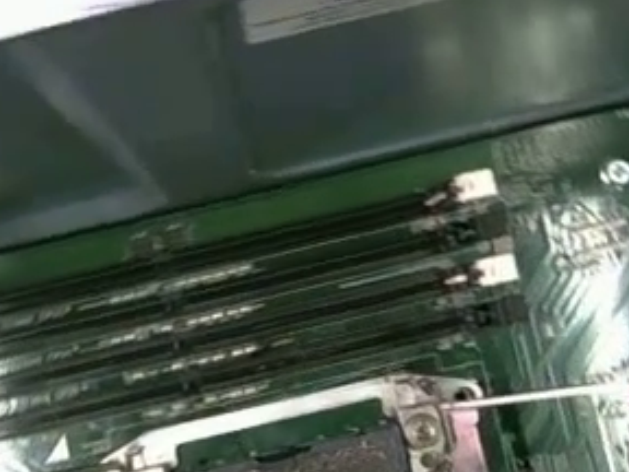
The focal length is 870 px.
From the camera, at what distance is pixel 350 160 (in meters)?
0.220

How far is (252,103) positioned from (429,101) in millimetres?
47

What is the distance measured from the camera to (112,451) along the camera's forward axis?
214 mm

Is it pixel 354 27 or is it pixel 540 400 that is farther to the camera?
pixel 540 400

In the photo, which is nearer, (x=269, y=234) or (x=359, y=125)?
(x=359, y=125)

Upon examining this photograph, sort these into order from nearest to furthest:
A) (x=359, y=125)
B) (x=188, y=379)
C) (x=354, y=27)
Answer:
(x=354, y=27), (x=359, y=125), (x=188, y=379)

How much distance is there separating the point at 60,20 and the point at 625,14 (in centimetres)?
11.3

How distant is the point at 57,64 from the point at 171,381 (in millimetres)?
116

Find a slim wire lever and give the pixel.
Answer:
[555, 394]

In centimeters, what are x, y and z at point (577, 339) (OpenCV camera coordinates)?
(6.6, 2.6, 22.1)

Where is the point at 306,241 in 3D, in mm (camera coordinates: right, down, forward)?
(-2, 2, 220)

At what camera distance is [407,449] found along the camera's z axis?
21.3cm

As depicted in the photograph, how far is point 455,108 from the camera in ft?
0.649

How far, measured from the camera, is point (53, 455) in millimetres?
214

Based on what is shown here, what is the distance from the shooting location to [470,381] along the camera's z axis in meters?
0.218

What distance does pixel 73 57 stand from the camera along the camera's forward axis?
11.4cm

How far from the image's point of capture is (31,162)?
16.1cm

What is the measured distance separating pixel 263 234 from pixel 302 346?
0.030m
